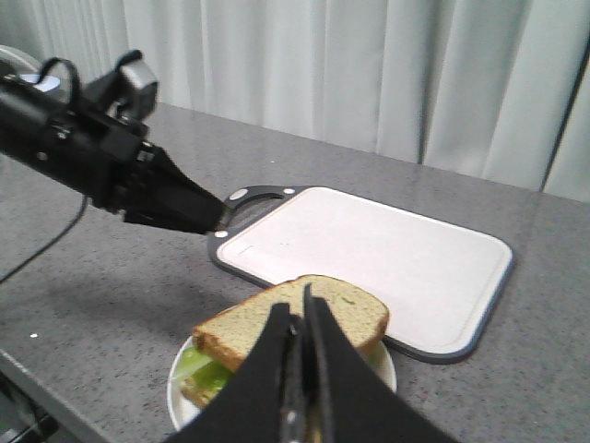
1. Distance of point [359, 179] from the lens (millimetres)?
744 mm.
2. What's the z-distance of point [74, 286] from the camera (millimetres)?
503 mm.
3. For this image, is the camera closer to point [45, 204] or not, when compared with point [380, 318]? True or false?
False.
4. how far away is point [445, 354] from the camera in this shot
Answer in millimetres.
408 mm.
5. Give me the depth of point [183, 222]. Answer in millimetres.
367 mm.
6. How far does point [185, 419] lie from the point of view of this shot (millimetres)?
349 mm.
